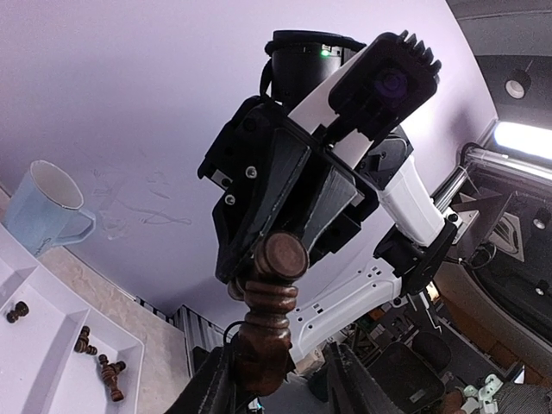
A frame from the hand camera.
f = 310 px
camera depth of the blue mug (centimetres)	25.8
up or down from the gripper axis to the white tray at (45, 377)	down
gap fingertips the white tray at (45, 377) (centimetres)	27.2
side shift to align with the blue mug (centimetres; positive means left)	+24.0
